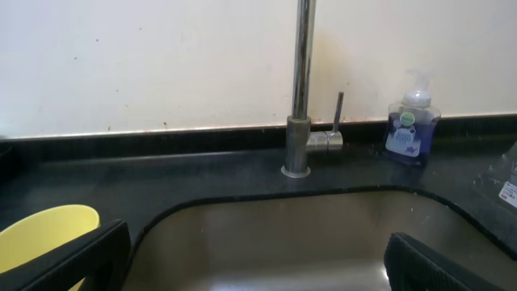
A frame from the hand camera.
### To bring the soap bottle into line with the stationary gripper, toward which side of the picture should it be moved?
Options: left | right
left

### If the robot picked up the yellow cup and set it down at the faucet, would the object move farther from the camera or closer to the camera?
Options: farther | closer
farther

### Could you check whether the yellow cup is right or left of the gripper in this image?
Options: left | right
left

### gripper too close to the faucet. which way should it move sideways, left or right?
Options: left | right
left

